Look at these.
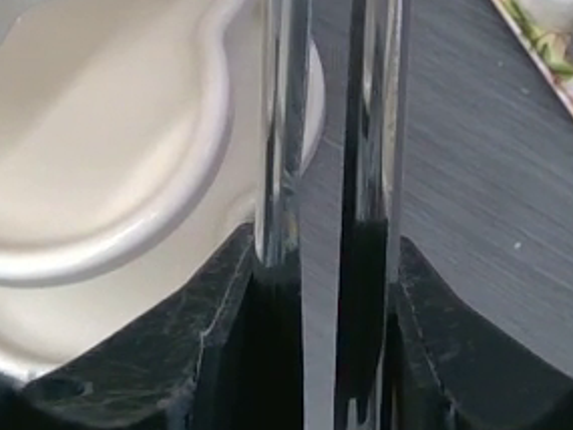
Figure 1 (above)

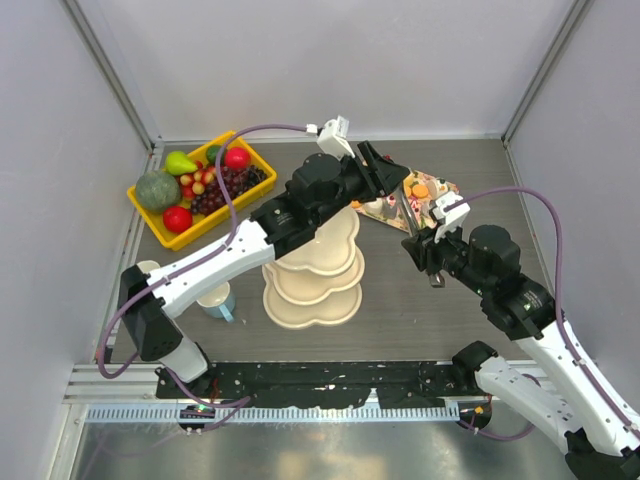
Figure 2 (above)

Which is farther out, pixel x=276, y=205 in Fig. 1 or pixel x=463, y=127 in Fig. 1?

pixel x=463, y=127 in Fig. 1

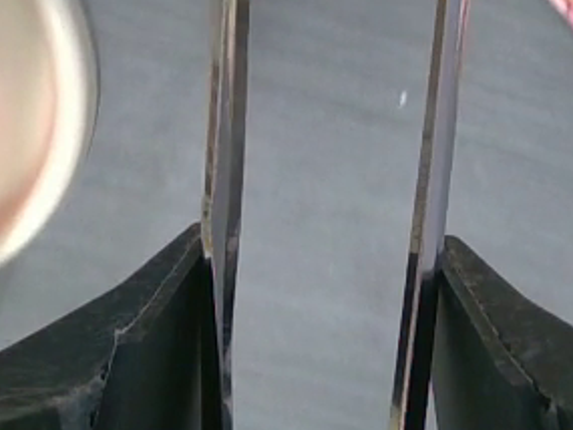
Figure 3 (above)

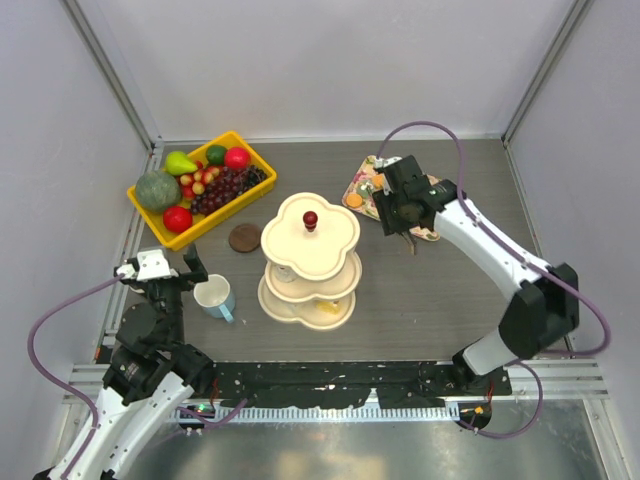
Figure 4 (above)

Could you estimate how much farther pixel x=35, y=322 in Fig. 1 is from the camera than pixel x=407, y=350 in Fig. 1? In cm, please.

32.1

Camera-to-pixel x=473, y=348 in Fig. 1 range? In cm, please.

8.9

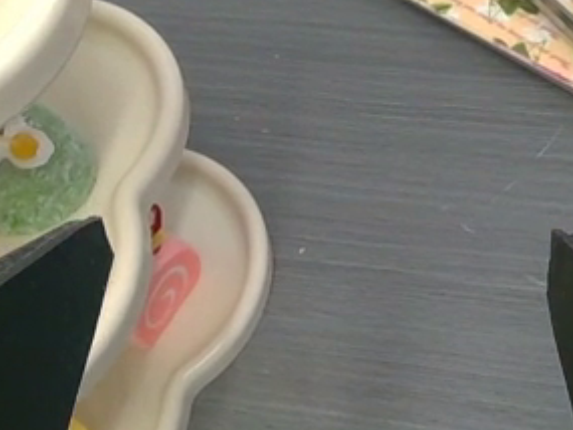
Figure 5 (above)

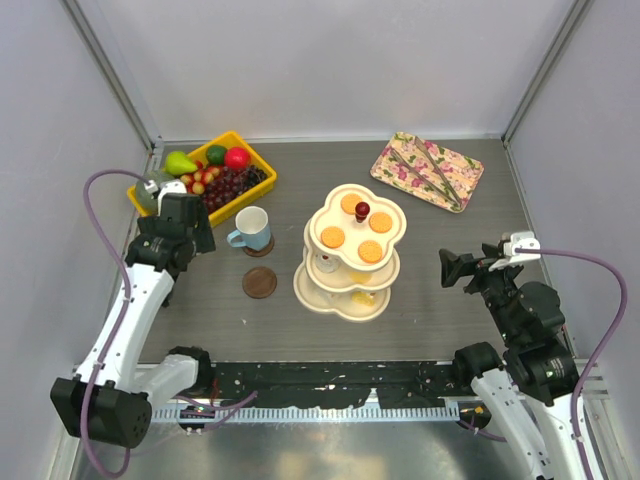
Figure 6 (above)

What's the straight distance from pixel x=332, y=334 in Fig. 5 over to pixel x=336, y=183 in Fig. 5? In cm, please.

9.6

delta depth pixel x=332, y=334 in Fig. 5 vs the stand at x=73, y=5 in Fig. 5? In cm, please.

19.3

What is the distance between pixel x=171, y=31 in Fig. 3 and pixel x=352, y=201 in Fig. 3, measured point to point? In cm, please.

9.2

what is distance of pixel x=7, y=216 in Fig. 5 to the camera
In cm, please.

32.0

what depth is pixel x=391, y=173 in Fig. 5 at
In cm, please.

47.2

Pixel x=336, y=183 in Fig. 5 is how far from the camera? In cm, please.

47.3

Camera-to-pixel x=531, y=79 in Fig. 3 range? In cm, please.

28.5

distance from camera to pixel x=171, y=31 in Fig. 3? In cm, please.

27.7

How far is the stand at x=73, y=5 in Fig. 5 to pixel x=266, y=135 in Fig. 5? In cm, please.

27.1

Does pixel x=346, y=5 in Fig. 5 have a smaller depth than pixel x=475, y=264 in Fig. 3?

No

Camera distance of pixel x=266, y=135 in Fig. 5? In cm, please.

49.8

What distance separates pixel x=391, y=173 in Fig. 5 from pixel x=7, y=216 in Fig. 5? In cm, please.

23.2

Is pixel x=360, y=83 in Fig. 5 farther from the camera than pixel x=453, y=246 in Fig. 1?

Yes

